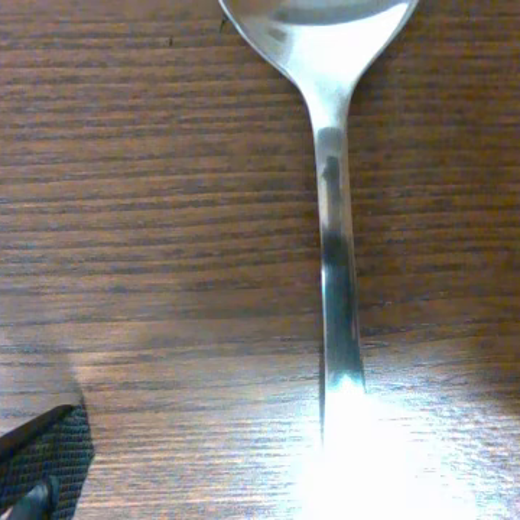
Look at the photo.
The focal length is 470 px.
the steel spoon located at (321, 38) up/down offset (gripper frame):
up: 72 mm
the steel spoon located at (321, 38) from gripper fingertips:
74 mm
